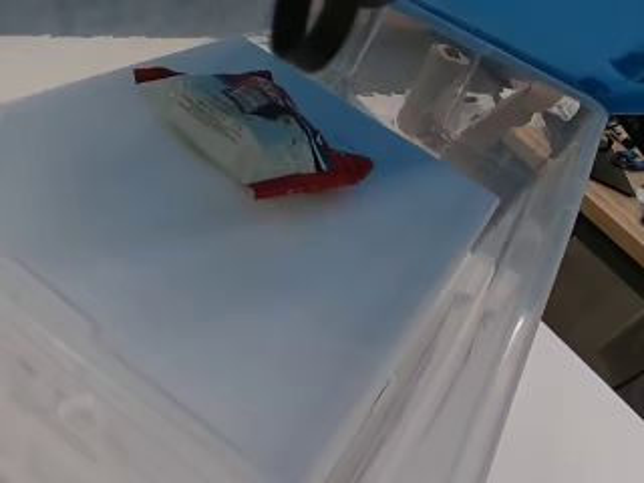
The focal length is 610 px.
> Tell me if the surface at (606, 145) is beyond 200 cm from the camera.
No
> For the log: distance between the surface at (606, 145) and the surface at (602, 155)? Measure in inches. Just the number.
1.9
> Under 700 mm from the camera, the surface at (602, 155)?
No
